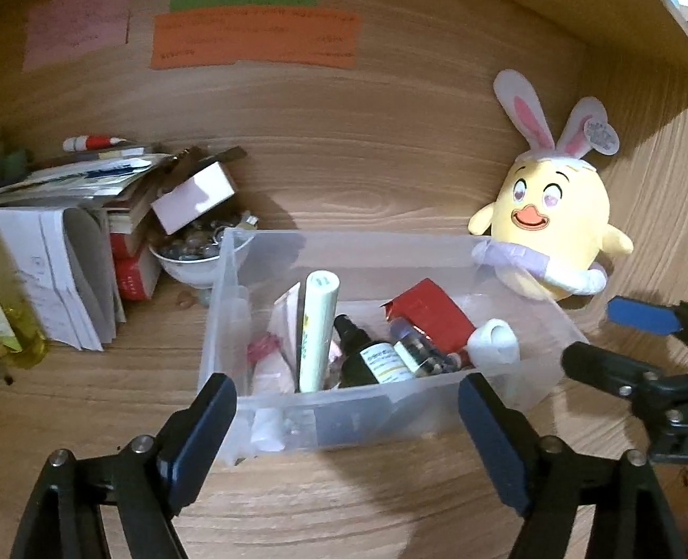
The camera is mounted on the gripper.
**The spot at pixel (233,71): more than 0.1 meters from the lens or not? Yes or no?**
Yes

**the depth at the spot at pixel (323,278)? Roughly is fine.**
0.15 meters

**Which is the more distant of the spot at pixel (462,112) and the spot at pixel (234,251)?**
The spot at pixel (462,112)

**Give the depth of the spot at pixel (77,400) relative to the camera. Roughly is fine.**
0.18 meters

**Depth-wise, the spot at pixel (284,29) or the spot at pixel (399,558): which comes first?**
The spot at pixel (399,558)

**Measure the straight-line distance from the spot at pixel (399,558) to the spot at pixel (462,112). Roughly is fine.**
0.42 meters

